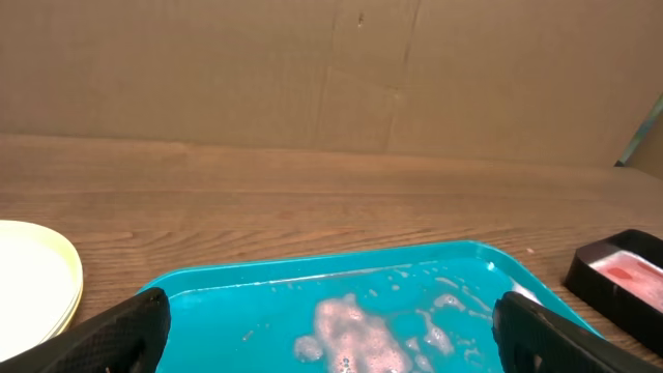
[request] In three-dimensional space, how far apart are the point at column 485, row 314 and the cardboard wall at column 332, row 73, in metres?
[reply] Roughly 0.446 metres.
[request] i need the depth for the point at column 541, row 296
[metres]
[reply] Roughly 0.364 metres.
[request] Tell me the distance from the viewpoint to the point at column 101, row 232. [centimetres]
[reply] Depth: 35.6 centimetres.
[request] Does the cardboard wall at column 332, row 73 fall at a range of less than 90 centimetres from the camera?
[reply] yes
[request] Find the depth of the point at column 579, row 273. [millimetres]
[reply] Depth: 386 millimetres.
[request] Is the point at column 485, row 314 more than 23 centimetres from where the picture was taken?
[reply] yes
